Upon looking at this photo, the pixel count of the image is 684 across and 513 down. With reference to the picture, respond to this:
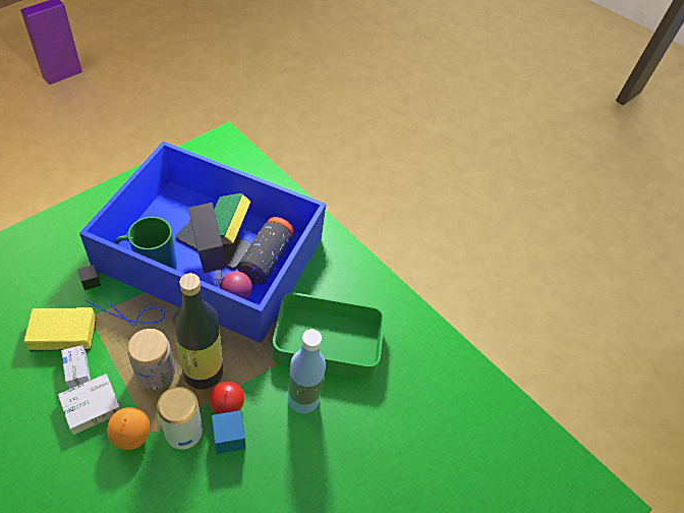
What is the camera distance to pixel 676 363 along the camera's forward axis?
7.312ft

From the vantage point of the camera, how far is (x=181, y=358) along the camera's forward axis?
1.082m

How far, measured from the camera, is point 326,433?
3.710ft

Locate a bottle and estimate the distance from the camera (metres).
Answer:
[197, 336], 1.003 metres

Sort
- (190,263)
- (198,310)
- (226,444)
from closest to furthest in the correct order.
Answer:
(198,310)
(226,444)
(190,263)

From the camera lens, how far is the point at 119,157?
8.324 feet

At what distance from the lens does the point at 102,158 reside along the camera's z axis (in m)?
2.523

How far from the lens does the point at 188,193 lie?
1437 mm

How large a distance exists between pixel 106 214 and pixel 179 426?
0.488 meters

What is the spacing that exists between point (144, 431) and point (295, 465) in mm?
270

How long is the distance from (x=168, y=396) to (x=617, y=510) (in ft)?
2.634

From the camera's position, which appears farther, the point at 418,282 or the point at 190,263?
the point at 418,282

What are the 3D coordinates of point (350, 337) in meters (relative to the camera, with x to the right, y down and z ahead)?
(0.017, 0.163, 1.254)

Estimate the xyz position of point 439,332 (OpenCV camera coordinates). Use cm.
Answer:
(20.0, 15.6, 128.9)

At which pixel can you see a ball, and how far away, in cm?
(236, 284), 122.3 cm

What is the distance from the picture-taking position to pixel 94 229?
3.999 feet

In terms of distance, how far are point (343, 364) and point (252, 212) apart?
0.444m

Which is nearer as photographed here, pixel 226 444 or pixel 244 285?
pixel 226 444

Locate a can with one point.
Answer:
(180, 417)

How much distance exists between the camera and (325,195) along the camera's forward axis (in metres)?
2.530
